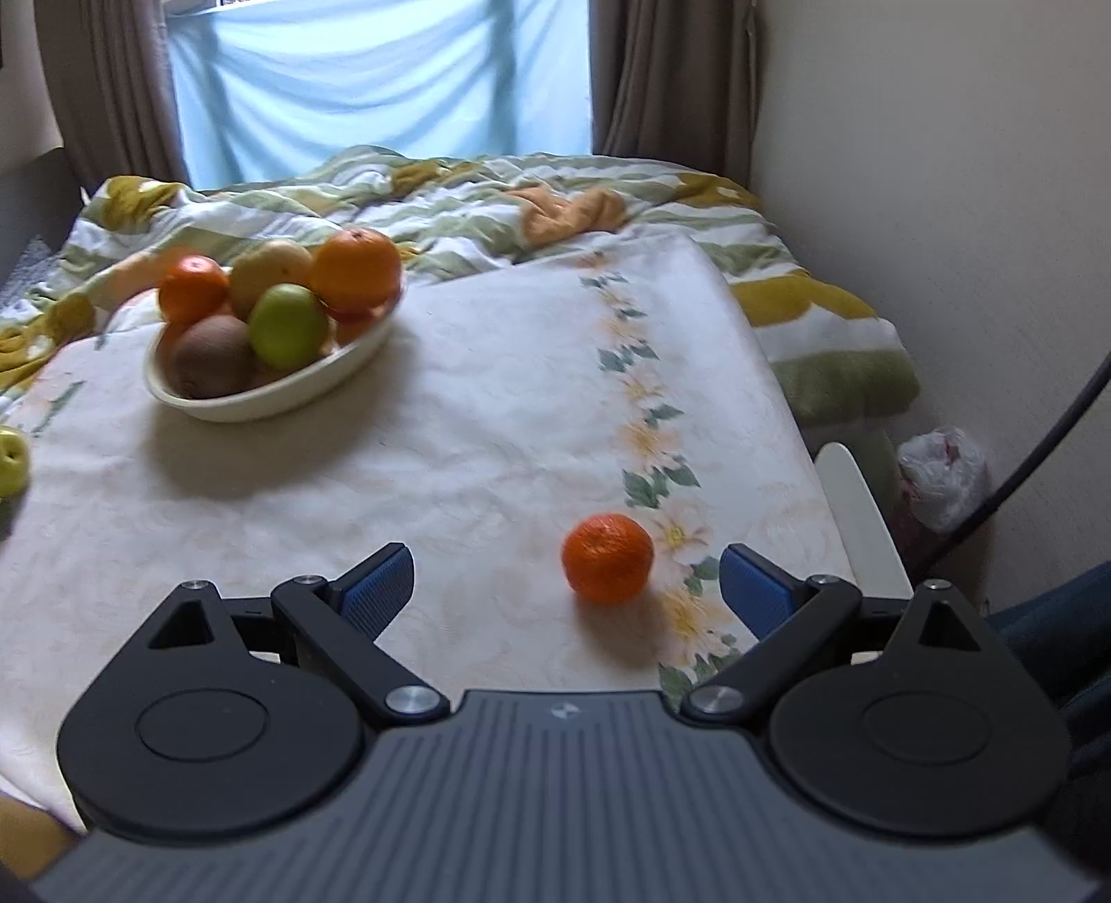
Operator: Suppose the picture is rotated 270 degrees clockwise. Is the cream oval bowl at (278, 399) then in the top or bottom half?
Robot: bottom
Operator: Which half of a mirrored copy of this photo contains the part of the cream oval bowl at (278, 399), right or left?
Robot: right
